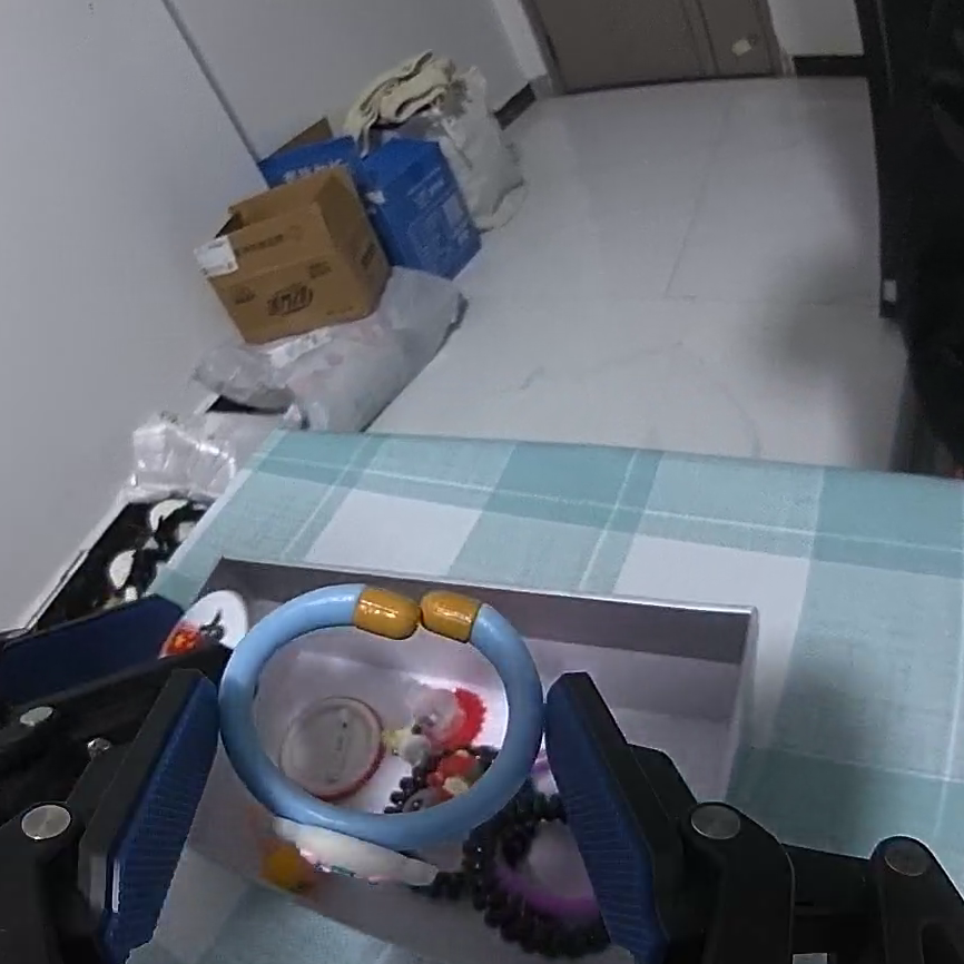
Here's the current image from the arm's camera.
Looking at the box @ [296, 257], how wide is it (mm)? Close to 291 mm.
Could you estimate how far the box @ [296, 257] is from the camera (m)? The box @ [296, 257] sits about 1.05 m away.
